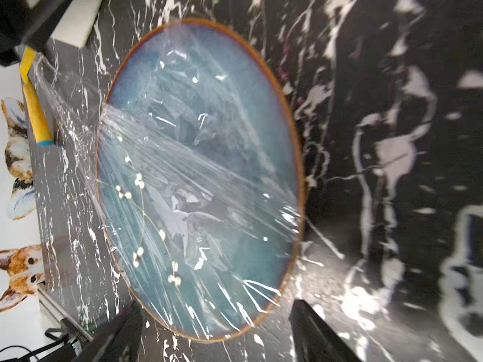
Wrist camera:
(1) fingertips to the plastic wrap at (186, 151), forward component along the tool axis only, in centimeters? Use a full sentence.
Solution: In the pointing direction, the distance still to close between the jaws and the plastic wrap at (186, 151) is 10.2 cm.
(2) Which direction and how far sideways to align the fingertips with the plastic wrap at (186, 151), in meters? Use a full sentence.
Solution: The lateral move that lines the hand up with the plastic wrap at (186, 151) is 0.027 m left.
